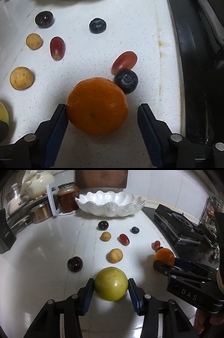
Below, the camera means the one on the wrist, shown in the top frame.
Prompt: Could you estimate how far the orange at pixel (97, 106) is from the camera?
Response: 101 millimetres

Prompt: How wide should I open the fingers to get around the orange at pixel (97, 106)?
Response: 42 millimetres

